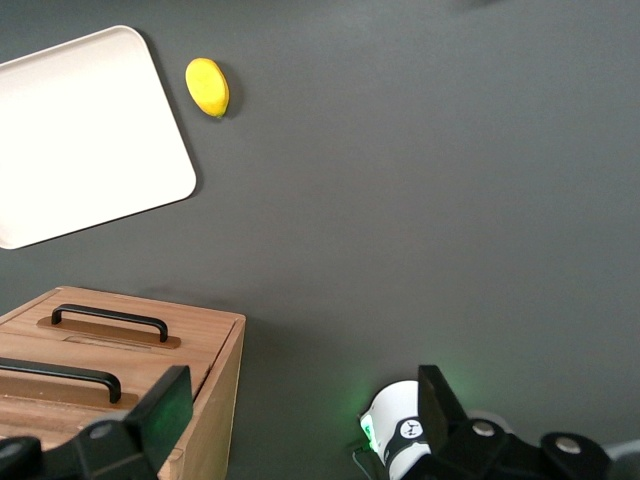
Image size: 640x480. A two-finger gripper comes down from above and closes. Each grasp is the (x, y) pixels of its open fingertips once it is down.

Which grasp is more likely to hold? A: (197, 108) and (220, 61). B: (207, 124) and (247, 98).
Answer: A

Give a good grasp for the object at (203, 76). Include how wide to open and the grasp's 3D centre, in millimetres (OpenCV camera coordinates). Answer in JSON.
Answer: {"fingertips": [[192, 100], [233, 76]], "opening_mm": 74, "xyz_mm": [-172, -234, 590]}

